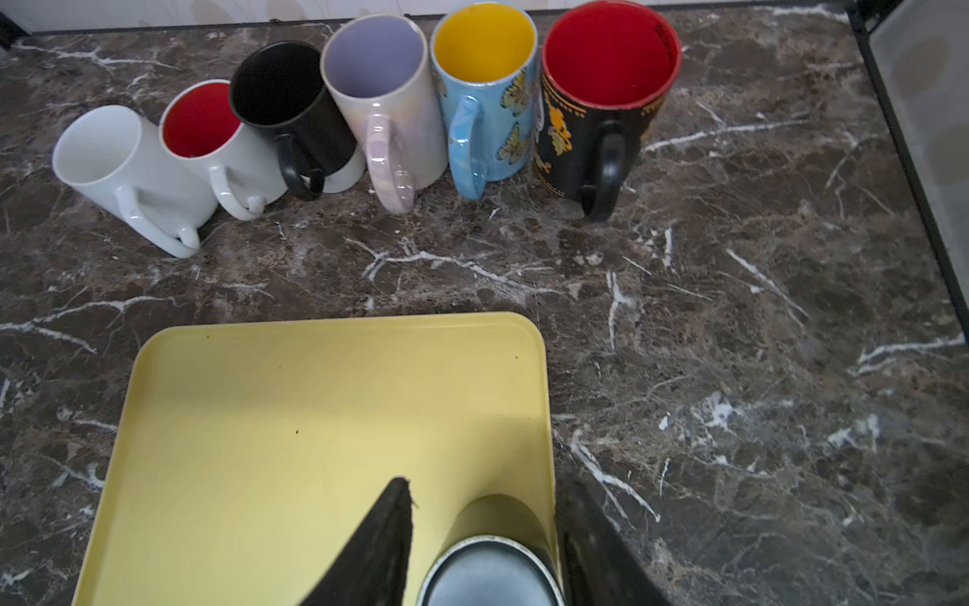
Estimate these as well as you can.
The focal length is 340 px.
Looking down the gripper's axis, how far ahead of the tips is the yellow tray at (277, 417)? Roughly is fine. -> Approximately 17 centimeters
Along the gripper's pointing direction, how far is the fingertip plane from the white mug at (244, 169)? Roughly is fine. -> Approximately 28 centimeters
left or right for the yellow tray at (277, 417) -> Left
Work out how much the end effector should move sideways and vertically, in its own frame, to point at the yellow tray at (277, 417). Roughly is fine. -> Left: 18 centimeters / down: 14 centimeters
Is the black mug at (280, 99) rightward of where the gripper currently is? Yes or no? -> No
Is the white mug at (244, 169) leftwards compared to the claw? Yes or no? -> Yes
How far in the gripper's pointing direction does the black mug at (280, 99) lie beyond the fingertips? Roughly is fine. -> Approximately 31 centimeters
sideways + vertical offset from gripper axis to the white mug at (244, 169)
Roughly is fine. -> Left: 22 centimeters / up: 5 centimeters
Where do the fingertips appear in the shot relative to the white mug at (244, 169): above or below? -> Below
